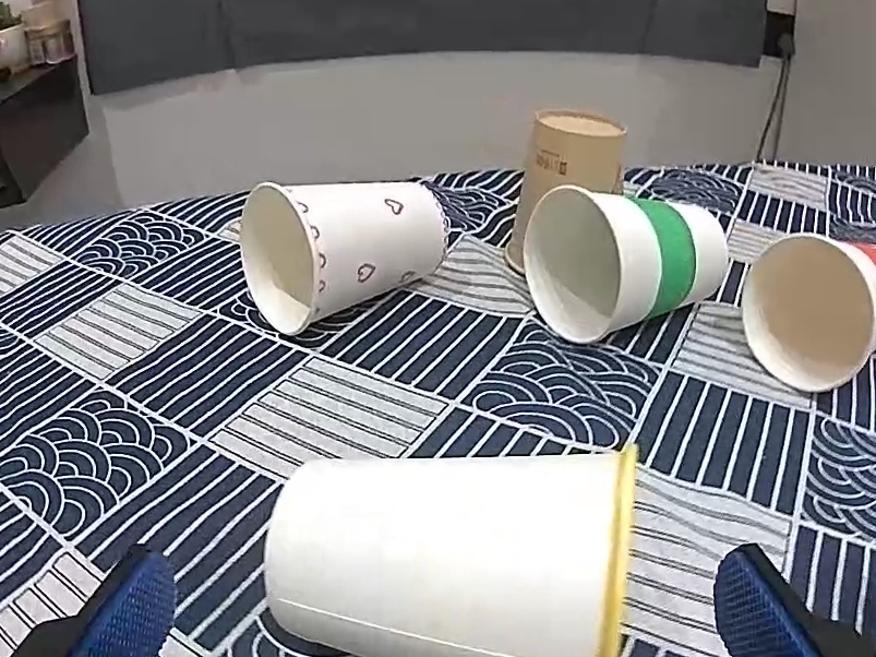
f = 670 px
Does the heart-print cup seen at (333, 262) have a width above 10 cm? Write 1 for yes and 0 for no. 0
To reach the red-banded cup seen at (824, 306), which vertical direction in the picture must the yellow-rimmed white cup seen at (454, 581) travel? up
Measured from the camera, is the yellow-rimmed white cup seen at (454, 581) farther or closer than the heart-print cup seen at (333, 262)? closer
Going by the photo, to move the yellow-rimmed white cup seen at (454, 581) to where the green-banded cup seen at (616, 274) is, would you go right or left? right
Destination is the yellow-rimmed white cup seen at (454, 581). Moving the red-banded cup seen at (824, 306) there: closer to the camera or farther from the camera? closer
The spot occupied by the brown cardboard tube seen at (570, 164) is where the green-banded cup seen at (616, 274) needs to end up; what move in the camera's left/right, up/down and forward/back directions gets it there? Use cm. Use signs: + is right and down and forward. -1.5, -6.2, 3.0
